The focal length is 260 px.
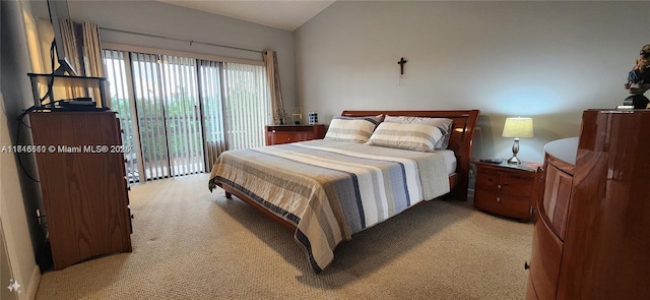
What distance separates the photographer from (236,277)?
1.64 metres

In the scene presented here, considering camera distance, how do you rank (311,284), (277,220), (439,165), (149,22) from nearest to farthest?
(311,284) → (277,220) → (439,165) → (149,22)

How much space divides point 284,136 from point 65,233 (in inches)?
124

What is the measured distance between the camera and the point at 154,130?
392 cm

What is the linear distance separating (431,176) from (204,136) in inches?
144

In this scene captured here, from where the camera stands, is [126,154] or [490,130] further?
[126,154]

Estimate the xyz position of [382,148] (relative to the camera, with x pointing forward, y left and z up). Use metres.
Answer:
(2.85, -0.64, 0.01)

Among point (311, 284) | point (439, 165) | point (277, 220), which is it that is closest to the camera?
point (311, 284)

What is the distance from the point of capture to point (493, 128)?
2.81 m

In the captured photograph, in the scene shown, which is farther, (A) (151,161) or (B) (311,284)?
(A) (151,161)

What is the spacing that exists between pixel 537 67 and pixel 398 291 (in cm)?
244

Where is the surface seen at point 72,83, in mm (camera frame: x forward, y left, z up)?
(2012, 1980, 518)

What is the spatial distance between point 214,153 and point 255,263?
3210 millimetres

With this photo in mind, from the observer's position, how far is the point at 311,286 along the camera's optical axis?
1546 millimetres

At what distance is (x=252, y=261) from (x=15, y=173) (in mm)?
1510

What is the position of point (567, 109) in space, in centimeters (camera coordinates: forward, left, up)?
(232, -219, 37)

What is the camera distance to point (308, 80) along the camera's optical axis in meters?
5.16

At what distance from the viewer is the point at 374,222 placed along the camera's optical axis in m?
1.86

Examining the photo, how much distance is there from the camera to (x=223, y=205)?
289 centimetres

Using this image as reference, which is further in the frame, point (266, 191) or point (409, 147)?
point (409, 147)

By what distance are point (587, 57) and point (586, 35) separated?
19cm

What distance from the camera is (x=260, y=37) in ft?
15.8

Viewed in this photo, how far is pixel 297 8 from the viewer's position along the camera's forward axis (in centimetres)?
430
